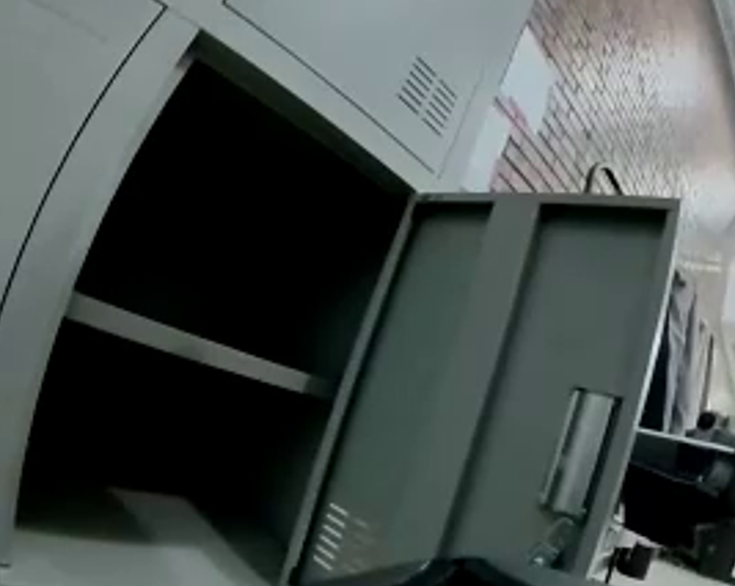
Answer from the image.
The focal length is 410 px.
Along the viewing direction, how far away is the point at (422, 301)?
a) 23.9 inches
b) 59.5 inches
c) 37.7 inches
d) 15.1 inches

d

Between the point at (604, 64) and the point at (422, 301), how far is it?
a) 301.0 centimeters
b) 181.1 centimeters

b

